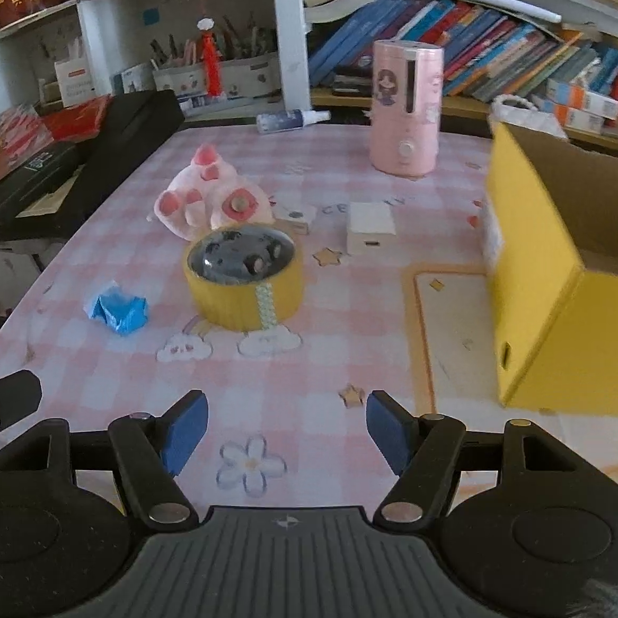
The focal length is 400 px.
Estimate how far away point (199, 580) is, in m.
0.041
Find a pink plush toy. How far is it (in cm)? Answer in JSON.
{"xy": [206, 196], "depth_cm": 32.5}
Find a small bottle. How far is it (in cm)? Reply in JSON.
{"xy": [285, 120], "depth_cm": 56.6}
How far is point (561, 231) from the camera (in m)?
0.163
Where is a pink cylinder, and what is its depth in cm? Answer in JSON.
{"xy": [406, 67], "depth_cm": 35.5}
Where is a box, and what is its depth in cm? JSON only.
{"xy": [589, 337], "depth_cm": 16.3}
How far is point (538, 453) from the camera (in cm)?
7.0
